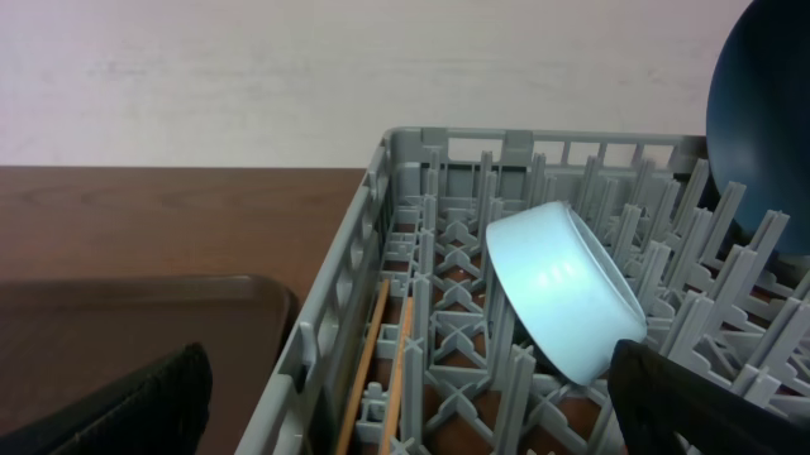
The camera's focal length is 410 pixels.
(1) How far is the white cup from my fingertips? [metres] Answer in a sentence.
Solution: Distance is 0.156 m.
